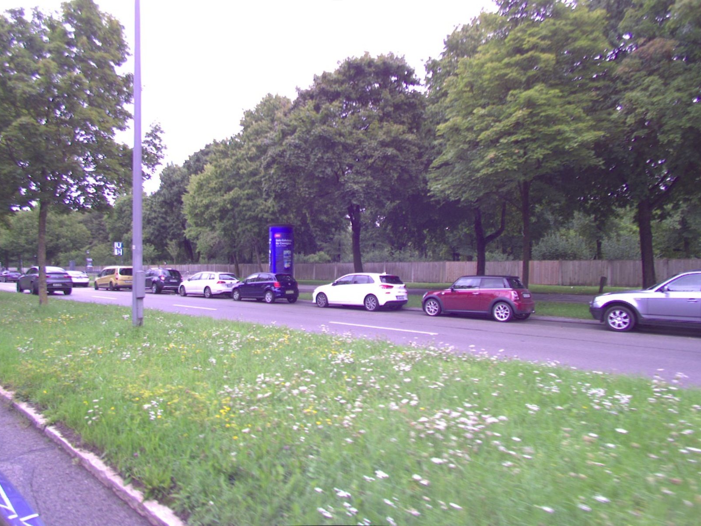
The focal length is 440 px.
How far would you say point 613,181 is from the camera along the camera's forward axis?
1799 cm

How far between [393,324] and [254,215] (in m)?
18.7

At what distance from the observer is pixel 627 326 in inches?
448

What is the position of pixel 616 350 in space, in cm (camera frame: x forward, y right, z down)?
(827, 495, 159)

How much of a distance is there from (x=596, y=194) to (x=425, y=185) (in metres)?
9.39

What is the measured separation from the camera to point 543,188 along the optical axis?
17.4 m

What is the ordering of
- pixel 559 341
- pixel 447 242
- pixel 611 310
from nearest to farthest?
pixel 559 341, pixel 611 310, pixel 447 242

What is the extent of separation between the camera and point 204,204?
29.8 metres

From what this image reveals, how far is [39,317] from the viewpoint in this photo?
33.9 ft

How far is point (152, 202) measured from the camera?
69.6 m

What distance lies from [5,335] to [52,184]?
5.67 meters

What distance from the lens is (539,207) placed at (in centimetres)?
2538

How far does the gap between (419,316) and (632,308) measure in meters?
6.20

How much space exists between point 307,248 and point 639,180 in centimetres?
4580

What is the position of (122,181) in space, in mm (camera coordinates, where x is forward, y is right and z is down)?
(12372, -6555, -2263)

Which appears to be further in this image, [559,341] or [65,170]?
[65,170]

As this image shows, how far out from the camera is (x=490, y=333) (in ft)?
35.2

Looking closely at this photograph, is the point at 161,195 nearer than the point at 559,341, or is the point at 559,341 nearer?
the point at 559,341

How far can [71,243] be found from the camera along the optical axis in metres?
68.8

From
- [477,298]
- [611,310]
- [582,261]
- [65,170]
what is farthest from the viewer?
[582,261]

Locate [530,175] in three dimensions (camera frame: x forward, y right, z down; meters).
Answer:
(14.14, 5.75, -2.71)

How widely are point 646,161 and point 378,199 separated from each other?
10.3 metres
